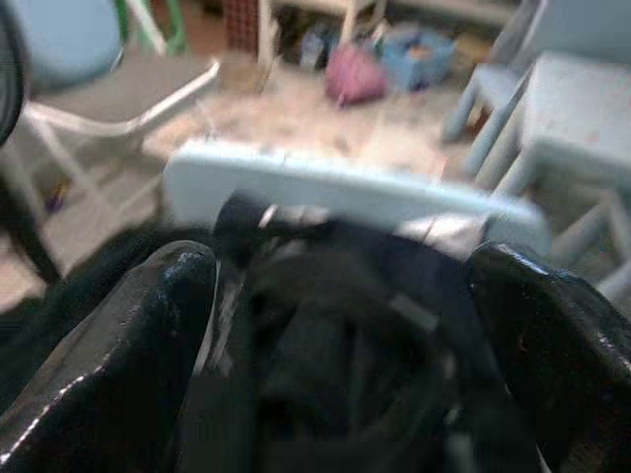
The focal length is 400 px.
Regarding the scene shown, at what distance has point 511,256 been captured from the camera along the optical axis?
86 mm

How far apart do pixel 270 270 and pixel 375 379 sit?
10.3 centimetres

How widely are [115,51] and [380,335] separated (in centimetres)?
109.9

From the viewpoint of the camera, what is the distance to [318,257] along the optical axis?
290 millimetres

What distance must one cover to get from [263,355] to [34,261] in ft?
2.007

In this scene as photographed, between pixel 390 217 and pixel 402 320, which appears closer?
pixel 402 320

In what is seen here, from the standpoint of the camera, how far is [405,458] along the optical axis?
0.212 metres

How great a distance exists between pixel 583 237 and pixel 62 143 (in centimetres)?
139.8

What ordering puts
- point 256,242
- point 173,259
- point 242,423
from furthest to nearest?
point 256,242 > point 242,423 > point 173,259

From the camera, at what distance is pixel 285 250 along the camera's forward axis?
0.997ft

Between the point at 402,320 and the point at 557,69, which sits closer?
the point at 402,320

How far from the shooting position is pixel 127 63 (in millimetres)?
1052

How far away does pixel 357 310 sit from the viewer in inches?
10.10

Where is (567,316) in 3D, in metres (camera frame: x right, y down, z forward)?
(0.042, 0.014, 0.067)

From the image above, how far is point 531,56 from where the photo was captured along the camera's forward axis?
120.4 cm

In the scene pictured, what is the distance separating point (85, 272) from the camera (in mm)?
286

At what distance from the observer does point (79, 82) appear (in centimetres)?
96.8

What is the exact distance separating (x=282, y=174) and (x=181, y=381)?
0.321m

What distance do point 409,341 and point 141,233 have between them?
0.219 metres

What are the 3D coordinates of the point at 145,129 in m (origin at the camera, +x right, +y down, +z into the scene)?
(-0.385, -0.237, 0.893)

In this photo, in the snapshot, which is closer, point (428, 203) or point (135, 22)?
point (428, 203)

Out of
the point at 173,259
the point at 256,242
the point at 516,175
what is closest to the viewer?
the point at 173,259

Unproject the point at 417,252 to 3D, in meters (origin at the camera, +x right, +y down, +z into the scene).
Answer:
(0.083, 0.014, 0.340)
